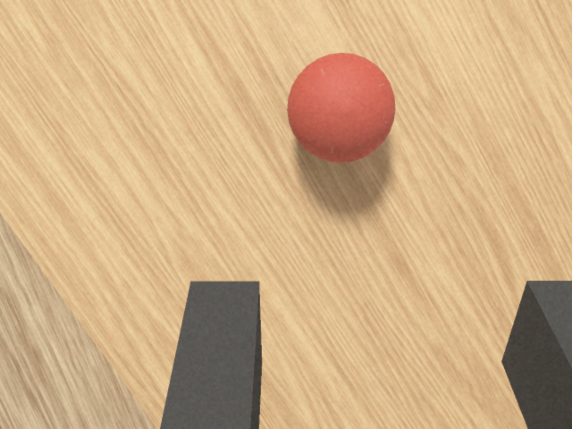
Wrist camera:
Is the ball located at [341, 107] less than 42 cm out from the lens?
Yes.

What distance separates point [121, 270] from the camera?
25.8 cm.

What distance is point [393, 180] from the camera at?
25.5 cm.

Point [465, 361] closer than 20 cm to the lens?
No.

